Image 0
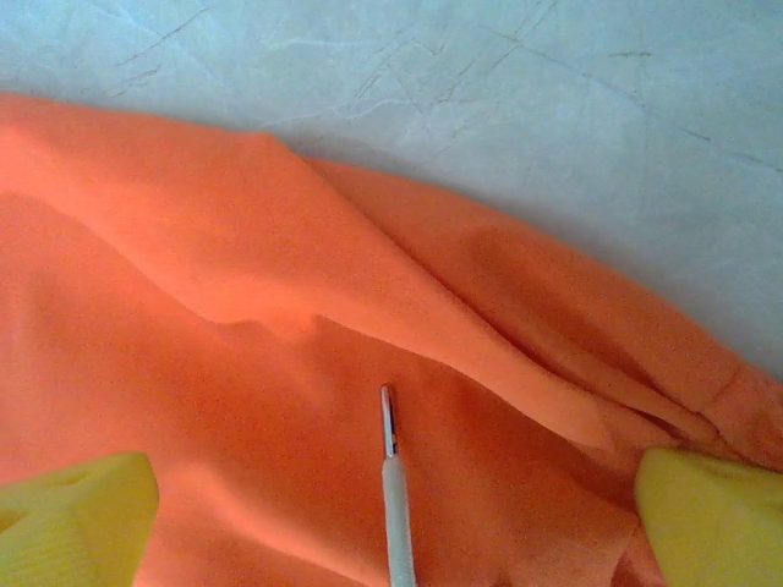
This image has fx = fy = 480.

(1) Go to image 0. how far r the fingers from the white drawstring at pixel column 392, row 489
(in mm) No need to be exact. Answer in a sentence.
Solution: The Euclidean distance from the gripper fingertips to the white drawstring at pixel column 392, row 489 is 16 mm.
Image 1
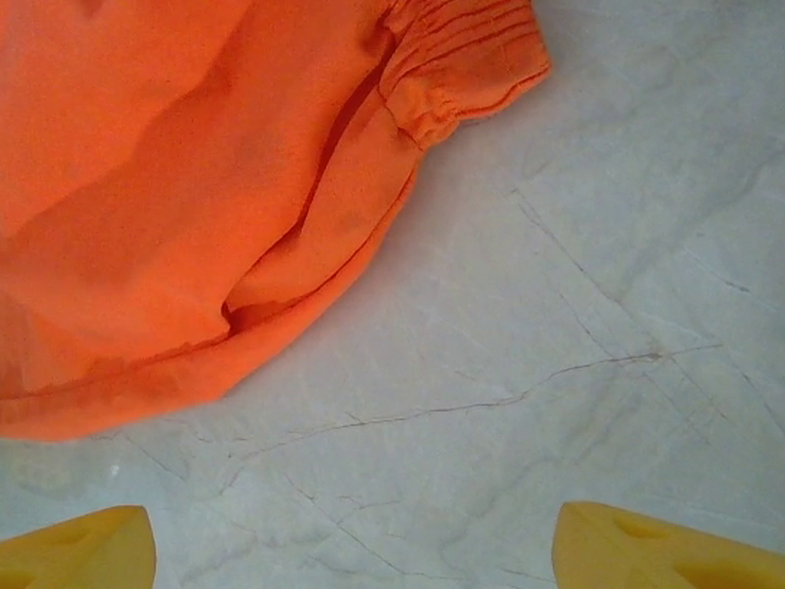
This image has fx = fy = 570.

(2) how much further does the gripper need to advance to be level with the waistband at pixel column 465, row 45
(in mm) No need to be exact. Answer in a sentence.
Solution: The forward offset of the waistband at pixel column 465, row 45 from the gripper's fingertips along the gripper's axis is 85 mm.
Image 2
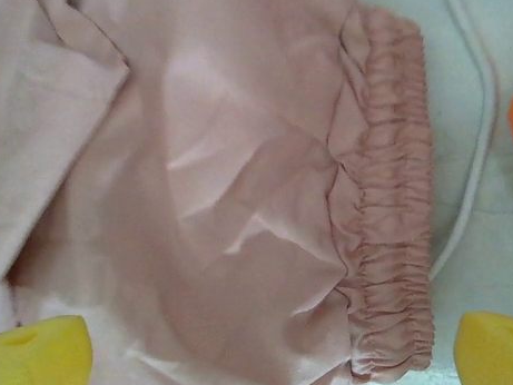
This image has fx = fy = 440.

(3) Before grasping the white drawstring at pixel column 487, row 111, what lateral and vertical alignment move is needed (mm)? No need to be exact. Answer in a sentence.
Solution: The lateral and vertical move bringing the gripper in line with the white drawstring at pixel column 487, row 111 is 95 mm right and 13 mm up.
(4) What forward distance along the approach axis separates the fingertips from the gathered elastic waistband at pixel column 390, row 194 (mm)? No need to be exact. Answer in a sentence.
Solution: Looking down the gripper's axis, the fingertips are behind the gathered elastic waistband at pixel column 390, row 194 by 81 mm.
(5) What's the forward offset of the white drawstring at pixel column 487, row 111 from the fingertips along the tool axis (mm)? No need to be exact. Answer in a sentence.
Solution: Only counting the approach direction, the white drawstring at pixel column 487, row 111 is forward of the fingertip plane by 114 mm.
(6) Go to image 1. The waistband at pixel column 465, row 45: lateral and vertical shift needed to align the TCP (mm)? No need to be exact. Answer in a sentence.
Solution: For a straight-on approach to the waistband at pixel column 465, row 45, shift the end effector 28 mm right and 72 mm up.
